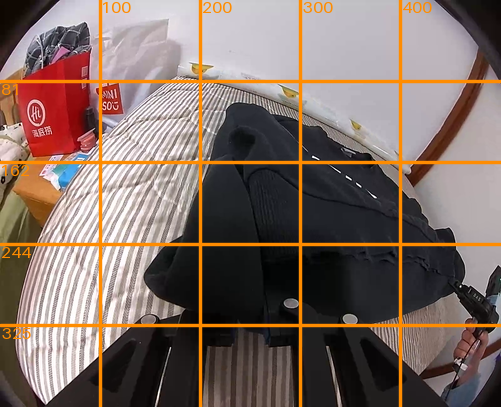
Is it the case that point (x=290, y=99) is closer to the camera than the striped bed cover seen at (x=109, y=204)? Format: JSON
{"value": false}
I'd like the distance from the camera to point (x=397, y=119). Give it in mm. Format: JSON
{"value_mm": 474}
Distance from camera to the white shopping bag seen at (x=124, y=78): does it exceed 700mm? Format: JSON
{"value": false}
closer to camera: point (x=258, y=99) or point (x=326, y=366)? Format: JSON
{"value": "point (x=326, y=366)"}
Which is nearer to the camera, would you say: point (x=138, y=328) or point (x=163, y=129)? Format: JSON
{"value": "point (x=138, y=328)"}
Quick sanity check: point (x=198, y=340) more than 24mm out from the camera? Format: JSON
{"value": true}
